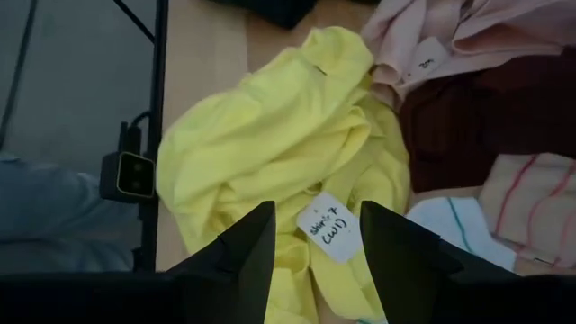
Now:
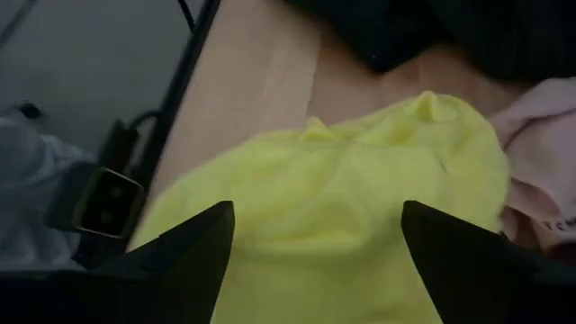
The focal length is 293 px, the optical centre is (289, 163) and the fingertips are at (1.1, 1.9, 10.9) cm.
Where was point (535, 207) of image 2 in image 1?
[388, 76]
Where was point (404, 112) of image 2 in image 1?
[302, 46]
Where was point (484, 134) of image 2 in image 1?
[354, 43]
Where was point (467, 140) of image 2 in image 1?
[343, 51]
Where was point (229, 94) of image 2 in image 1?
[193, 78]
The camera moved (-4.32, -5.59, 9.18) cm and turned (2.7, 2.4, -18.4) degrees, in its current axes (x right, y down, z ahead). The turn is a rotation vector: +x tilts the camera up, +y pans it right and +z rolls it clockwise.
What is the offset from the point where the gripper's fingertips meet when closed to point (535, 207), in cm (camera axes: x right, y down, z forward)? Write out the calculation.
In image 1: (388, 76)
Lens distortion: small
With the camera's turn undone = (388, 76) rotated by (-2.7, -2.4, 18.4) degrees = (393, 124)
Parallax in x = 393 - 535 = -142 px
Pixels from centre = 393 - 289 = 104 px
Depth = (focal length × move right - pixels from centre × move ahead) / parallax = (293 × (-4.32) - 104 × 9.18) / (-142) = (-1265.76 - 954.72) / (-142) = -2220.48 / (-142) = 15.6 cm
Right of the camera ≈ 13.3 cm
Down from the camera ≈ 2.4 cm
Offset = (right, down, depth) - fingertips = (13.3, 2.4, 15.6) - (1.1, 1.9, 10.9) = (12.2, 0.5, 4.7) cm
Between the fingers? no
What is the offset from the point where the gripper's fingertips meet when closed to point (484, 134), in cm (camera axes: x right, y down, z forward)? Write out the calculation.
In image 1: (354, 43)
Lens distortion: small
With the camera's turn undone = (354, 43) rotated by (-2.7, -2.4, 18.4) degrees = (372, 84)
Parallax in x = 372 - 484 = -112 px
Pixels from centre = 372 - 289 = 83 px
Depth = (focal length × move right - pixels from centre × move ahead) / parallax = (293 × (-4.32) - 83 × 9.18) / (-112) = (-1265.76 - 761.94) / (-112) = -2027.7 / (-112) = 18.1 cm
Right of the camera ≈ 12.2 cm
Down from the camera ≈ -1.8 cm
Offset = (right, down, depth) - fingertips = (12.2, -1.8, 18.1) - (1.1, 1.9, 10.9) = (11.1, -3.7, 7.2) cm
Between the fingers? no
